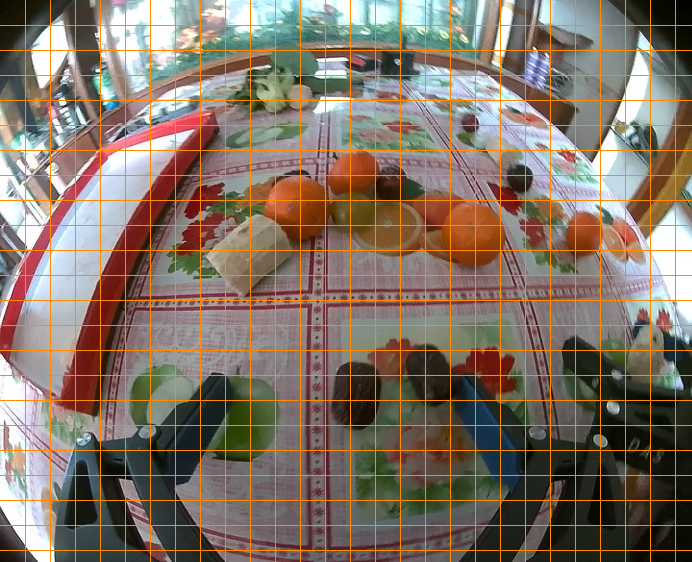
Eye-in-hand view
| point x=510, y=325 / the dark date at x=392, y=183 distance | 112 millimetres |
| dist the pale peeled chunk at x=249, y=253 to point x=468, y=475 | 143 millimetres |
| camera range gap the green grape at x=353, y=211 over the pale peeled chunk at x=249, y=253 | 24 millimetres |
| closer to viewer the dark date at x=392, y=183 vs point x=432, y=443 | point x=432, y=443 |
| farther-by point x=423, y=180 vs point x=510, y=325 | 56 millimetres |
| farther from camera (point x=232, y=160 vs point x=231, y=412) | point x=232, y=160 |
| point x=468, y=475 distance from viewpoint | 89 millimetres |
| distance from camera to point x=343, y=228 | 147 millimetres |
